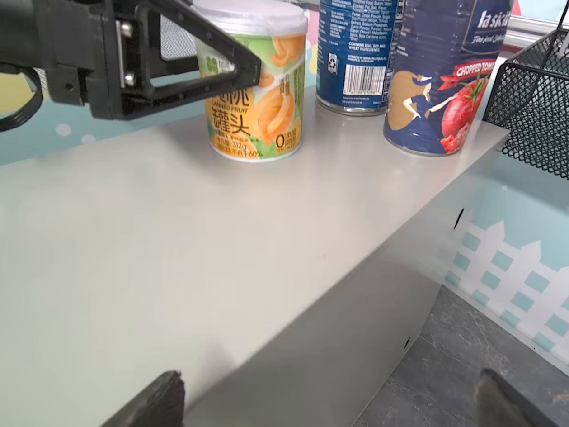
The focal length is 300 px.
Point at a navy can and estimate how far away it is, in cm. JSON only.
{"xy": [458, 14], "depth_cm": 19.6}
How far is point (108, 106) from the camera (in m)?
0.153
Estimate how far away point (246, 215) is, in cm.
17.9
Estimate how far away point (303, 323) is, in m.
0.139
